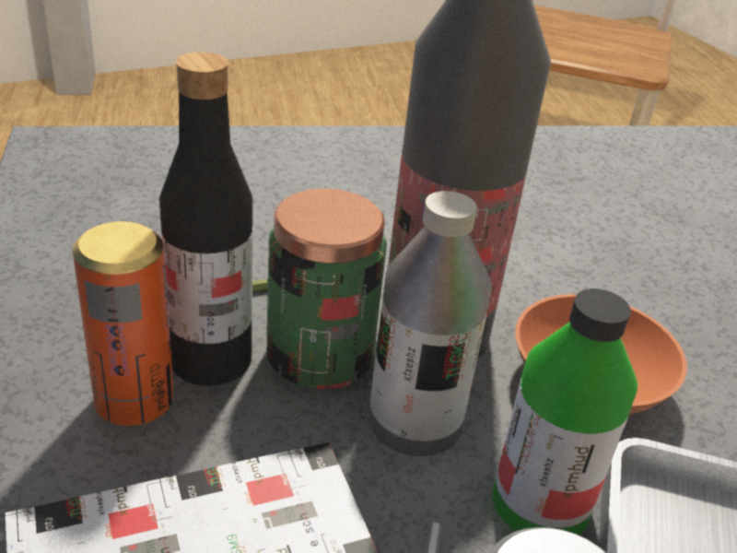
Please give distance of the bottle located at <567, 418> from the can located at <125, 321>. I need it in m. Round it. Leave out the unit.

0.27

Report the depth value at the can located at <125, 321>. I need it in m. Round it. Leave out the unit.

0.51

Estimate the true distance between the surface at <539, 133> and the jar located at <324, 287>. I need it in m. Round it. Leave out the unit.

0.53

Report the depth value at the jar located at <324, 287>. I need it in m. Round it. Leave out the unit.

0.55

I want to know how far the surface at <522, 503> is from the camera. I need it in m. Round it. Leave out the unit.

0.51

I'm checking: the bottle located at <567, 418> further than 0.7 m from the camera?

No.

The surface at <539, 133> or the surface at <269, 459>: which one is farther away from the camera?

surface at <539, 133>

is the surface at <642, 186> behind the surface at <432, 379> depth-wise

Yes.

